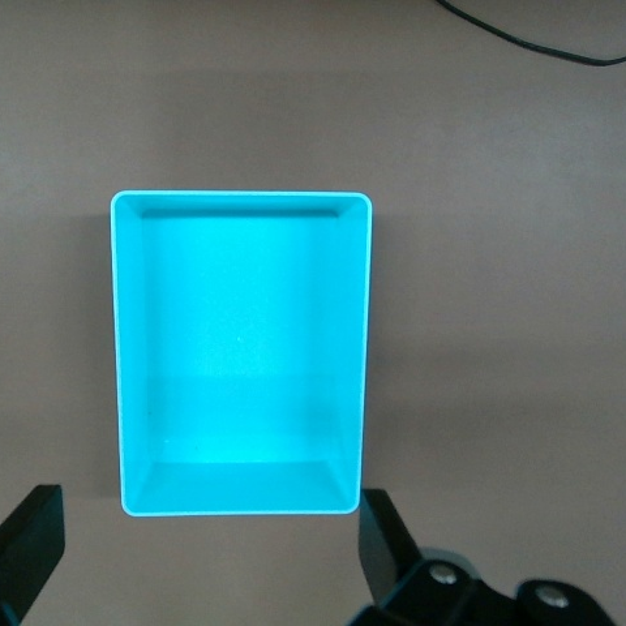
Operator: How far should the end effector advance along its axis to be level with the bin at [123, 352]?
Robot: 0.311 m.
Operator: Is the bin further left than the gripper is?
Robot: Yes.
